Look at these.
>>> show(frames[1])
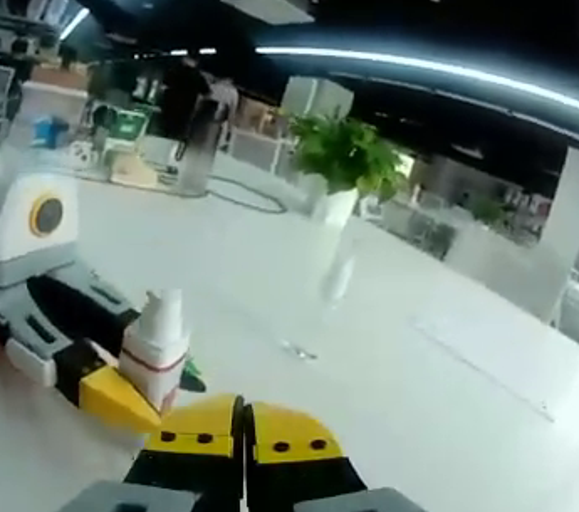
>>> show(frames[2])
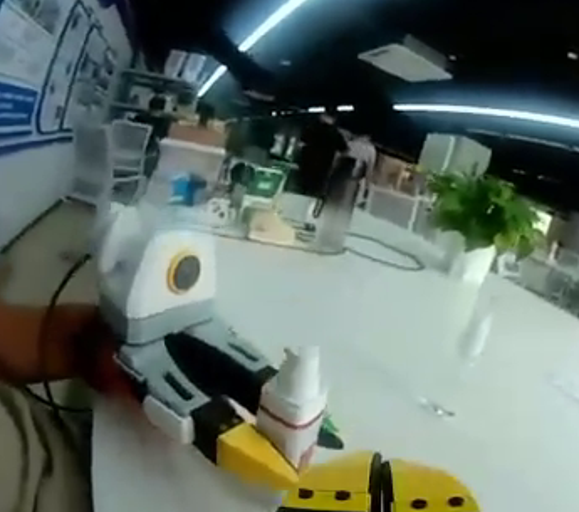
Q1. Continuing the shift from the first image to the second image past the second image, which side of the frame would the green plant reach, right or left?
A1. Right.

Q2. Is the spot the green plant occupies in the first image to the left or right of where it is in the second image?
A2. Left.

